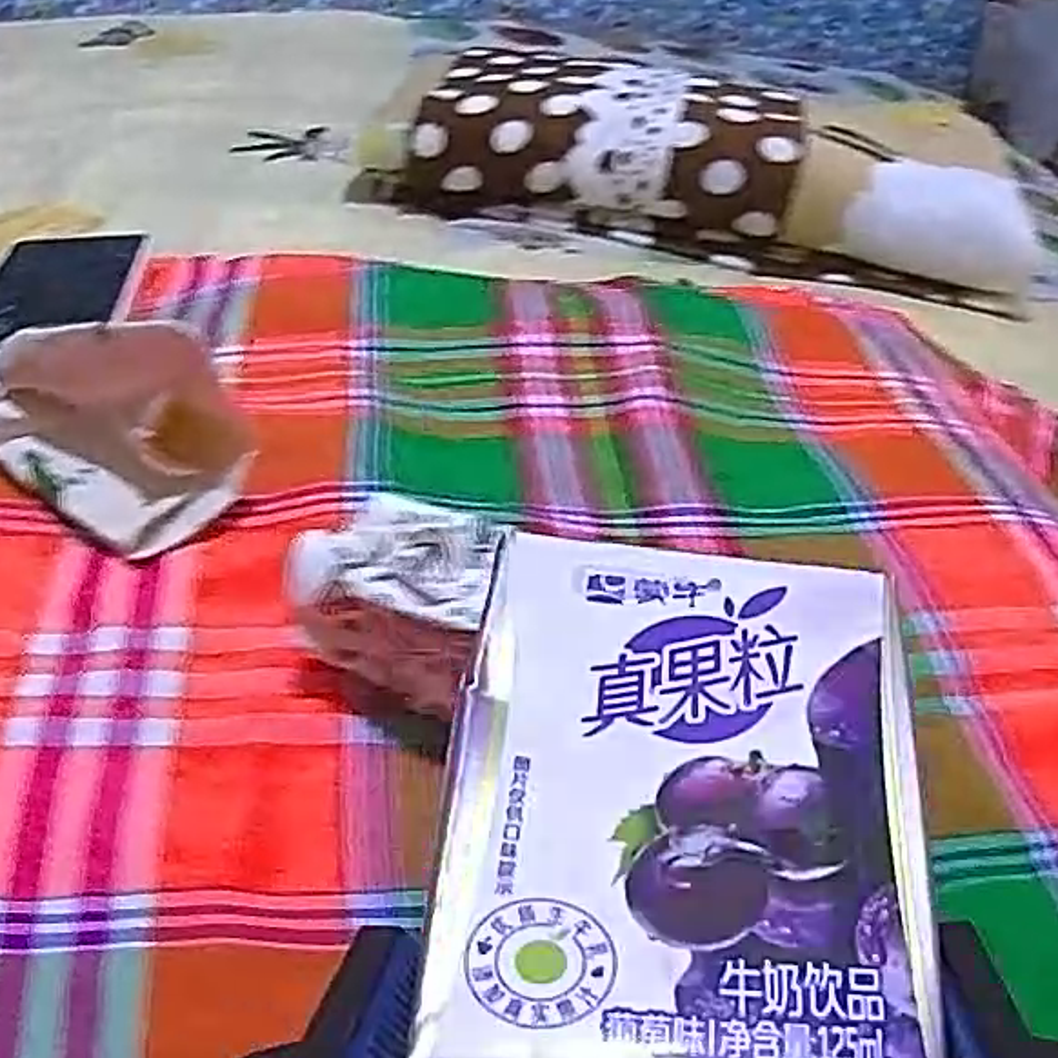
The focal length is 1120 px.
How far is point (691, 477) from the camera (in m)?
0.362
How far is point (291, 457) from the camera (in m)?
0.324
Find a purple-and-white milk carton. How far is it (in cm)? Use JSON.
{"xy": [678, 971], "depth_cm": 10.1}
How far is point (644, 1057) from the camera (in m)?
0.095
